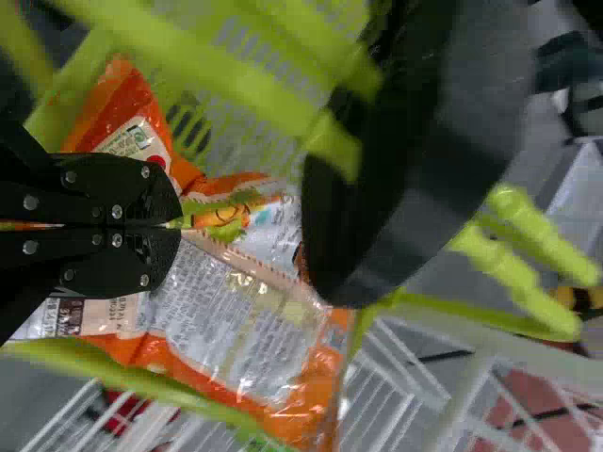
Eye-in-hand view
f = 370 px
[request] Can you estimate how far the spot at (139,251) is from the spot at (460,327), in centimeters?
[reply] 23.1
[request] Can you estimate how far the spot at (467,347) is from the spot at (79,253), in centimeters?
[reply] 24.5
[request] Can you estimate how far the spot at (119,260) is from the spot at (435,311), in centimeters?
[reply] 24.8
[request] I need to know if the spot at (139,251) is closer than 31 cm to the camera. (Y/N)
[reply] Y
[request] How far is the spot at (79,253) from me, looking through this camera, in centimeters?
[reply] 11.0
